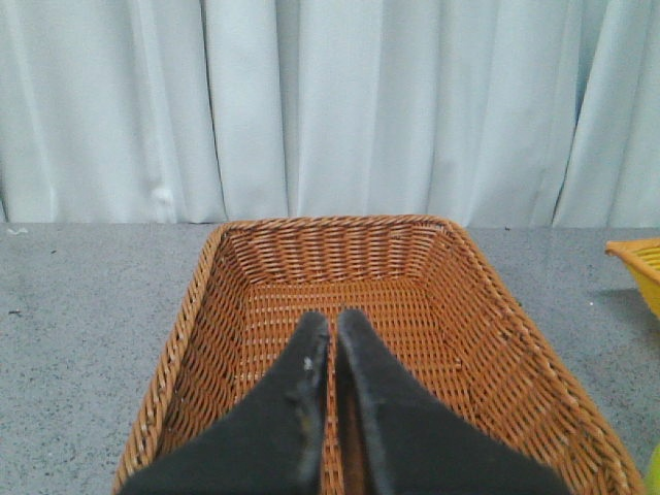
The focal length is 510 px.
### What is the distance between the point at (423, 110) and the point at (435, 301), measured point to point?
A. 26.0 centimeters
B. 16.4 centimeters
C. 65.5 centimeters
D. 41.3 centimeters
A. 26.0 centimeters

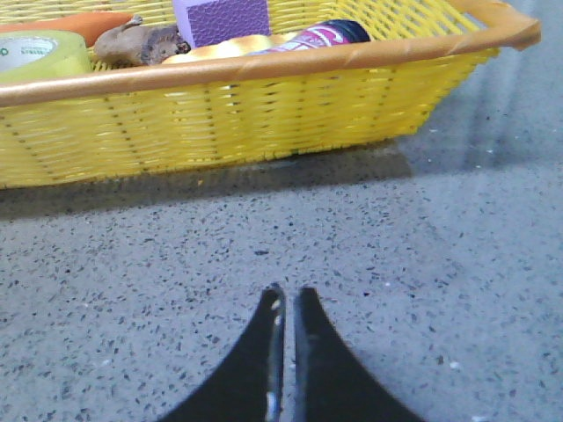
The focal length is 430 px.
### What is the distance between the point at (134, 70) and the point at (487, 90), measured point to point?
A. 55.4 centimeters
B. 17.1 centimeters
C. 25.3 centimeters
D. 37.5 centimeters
C. 25.3 centimeters

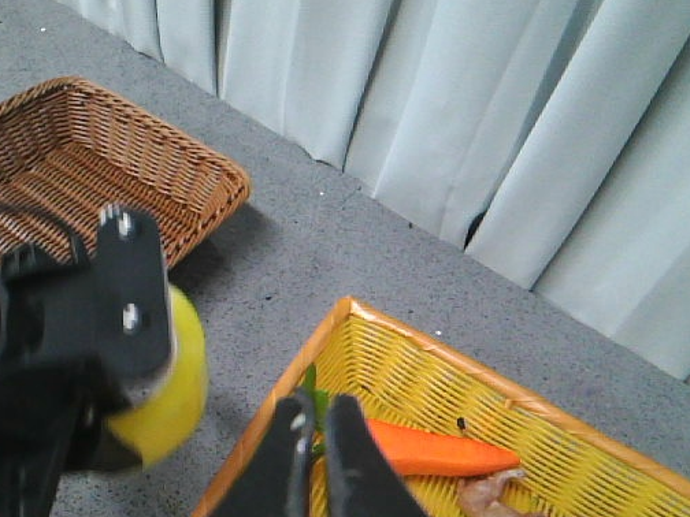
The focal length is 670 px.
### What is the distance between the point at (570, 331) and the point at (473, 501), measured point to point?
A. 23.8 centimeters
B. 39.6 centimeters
A. 23.8 centimeters

